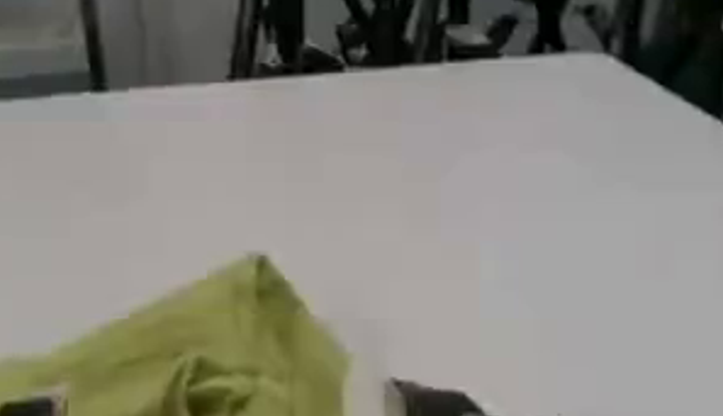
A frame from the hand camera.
* **the surface at (227,25)/the surface at (390,137) closer to camera:** the surface at (390,137)
* **camera-to-surface at (553,144) distance:** 52.8cm
* **estimated depth of the surface at (79,307):** 35.8cm
* **direct distance the surface at (227,25)–the surface at (490,152):** 114.6cm
* **range to the surface at (512,332):** 34.5cm
* **depth to the surface at (388,23):** 122.1cm
